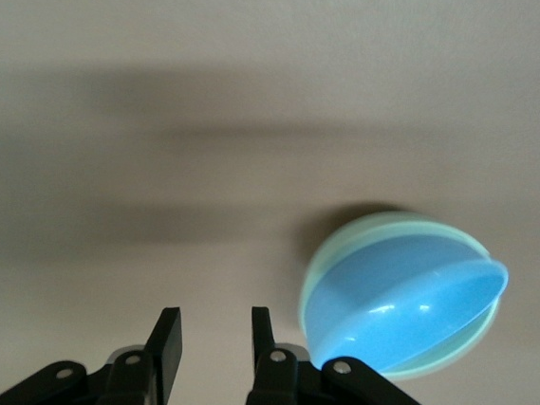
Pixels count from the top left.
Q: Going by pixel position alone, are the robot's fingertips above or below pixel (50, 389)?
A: above
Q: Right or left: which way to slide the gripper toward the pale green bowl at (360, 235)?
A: right
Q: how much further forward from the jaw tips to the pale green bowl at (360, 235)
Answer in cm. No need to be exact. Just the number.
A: 8
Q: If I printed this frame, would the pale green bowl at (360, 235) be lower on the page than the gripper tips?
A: no
